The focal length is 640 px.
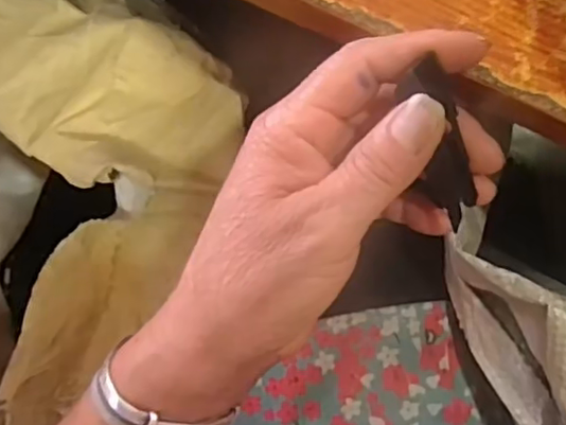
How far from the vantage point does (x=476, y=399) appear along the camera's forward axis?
390 millimetres

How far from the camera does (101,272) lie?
43.2 centimetres

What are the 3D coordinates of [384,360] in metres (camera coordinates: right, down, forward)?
(0.060, 0.085, 0.374)

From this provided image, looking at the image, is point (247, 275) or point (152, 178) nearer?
point (247, 275)

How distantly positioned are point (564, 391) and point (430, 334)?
9.7 centimetres

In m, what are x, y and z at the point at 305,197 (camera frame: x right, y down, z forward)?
(0.008, -0.005, 0.220)

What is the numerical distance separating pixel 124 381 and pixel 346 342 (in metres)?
0.155

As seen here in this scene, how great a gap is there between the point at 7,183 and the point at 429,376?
1.558 feet

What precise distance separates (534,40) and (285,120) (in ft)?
0.342

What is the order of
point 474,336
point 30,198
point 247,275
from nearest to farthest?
point 247,275 < point 474,336 < point 30,198

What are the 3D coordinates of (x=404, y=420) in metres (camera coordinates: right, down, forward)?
(0.071, 0.120, 0.376)

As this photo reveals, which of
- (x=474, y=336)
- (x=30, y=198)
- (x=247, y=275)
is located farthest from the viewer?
(x=30, y=198)

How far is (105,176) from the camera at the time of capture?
1.261 feet

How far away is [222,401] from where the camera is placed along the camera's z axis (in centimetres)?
25.5

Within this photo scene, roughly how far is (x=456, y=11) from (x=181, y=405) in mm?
181

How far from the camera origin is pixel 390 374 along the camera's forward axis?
0.375 m

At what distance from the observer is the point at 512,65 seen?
0.786ft

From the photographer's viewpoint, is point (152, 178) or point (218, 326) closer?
point (218, 326)

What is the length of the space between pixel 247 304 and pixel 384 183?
62 millimetres

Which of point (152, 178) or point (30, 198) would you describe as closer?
point (152, 178)

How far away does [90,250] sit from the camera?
43.0 cm

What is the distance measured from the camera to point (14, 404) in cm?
38.9

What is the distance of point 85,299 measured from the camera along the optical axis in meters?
0.423
